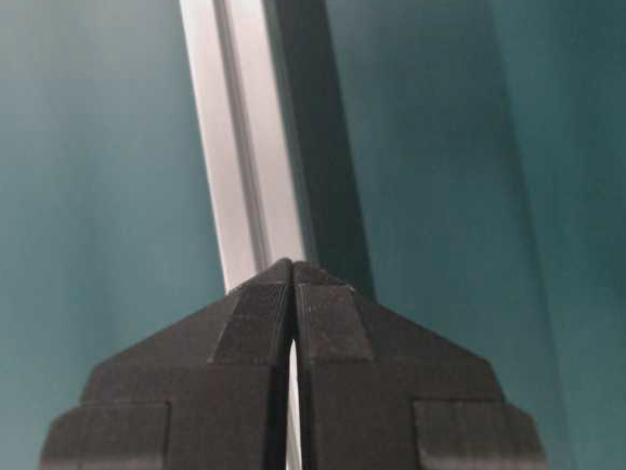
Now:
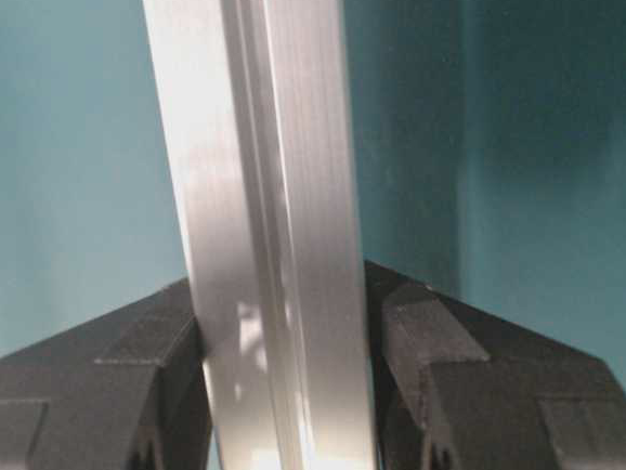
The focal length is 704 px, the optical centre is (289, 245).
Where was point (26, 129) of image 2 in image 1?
[106, 243]
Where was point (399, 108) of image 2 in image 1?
[350, 213]
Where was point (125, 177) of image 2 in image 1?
[170, 271]
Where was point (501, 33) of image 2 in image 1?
[410, 161]
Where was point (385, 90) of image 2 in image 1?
[339, 202]
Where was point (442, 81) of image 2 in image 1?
[376, 194]
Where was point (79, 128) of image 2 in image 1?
[141, 240]
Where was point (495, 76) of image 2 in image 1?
[410, 188]
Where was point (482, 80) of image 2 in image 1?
[402, 192]
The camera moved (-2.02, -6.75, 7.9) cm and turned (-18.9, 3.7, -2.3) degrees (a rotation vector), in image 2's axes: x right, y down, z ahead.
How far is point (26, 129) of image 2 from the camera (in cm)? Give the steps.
In image 1: (106, 243)
Lens distortion: small
Corrected for the turn = (106, 243) rotated by (18.9, -3.7, 2.3) degrees = (49, -10)
Parallax in y = -10 - 129 = -139 px
Pixels from centre = -10 - 245 = -255 px
Depth = (focal length × move down - pixels from centre × move ahead) / parallax = (704 × (-6.75) - (-255) × 7.9) / (-139) = (-4752 - (-2014.5)) / (-139) = -2737.5 / (-139) = 19.7 cm
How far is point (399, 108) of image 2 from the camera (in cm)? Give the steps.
In image 1: (350, 213)
Lens distortion: small
Corrected for the turn = (350, 213) rotated by (18.9, -3.7, 2.3) degrees = (313, -30)
Parallax in y = -30 - 108 = -138 px
Pixels from centre = -30 - 245 = -275 px
Depth = (focal length × move down - pixels from centre × move ahead) / parallax = (704 × (-6.75) - (-275) × 7.9) / (-138) = (-4752 - (-2172.5)) / (-138) = -2579.5 / (-138) = 18.7 cm
